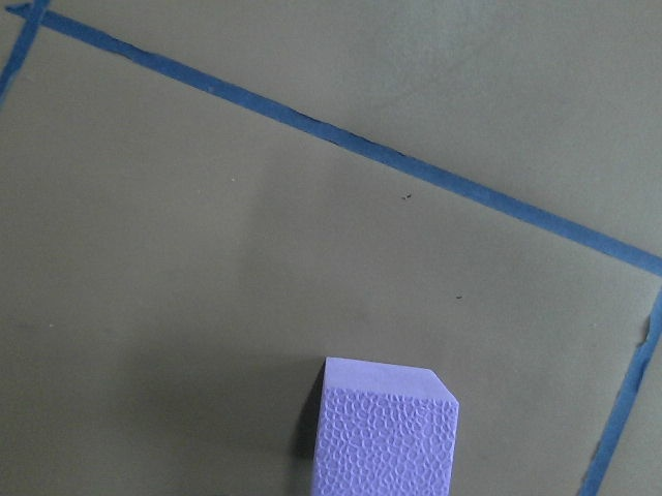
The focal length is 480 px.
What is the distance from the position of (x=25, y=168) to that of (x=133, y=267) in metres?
0.086

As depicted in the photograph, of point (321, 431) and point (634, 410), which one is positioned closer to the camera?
point (321, 431)

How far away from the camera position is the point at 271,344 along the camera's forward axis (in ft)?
0.897

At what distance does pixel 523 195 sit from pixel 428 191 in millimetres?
54

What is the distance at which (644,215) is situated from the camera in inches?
10.75

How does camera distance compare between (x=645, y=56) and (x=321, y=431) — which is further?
(x=645, y=56)

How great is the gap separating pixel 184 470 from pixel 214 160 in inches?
7.02

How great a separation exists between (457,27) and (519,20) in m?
0.036

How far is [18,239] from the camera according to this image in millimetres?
276

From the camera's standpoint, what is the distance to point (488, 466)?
0.271m

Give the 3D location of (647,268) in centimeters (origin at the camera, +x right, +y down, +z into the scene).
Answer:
(18.0, 1.2, 27.3)

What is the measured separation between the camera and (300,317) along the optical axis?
27.3 cm

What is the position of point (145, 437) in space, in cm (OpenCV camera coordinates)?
(-10.7, 10.9, 27.3)

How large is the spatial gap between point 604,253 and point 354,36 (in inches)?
7.49

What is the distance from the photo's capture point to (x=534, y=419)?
0.271 m

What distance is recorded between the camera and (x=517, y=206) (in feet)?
0.898

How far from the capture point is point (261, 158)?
0.904 feet

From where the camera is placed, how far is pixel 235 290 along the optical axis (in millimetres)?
274

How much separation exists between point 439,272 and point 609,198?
10.6cm

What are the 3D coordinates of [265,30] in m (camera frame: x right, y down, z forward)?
(-0.039, -0.125, 0.277)
